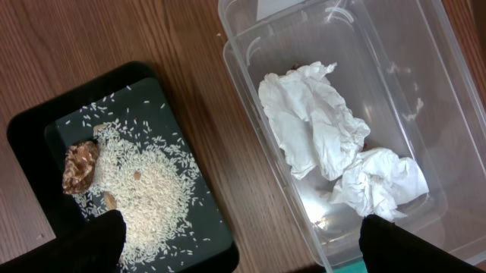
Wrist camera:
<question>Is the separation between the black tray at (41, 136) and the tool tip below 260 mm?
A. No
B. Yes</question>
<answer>A</answer>
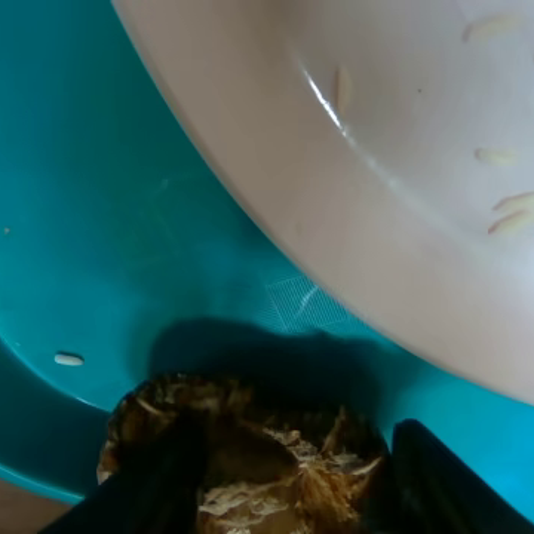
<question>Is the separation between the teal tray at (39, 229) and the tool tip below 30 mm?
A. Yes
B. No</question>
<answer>B</answer>
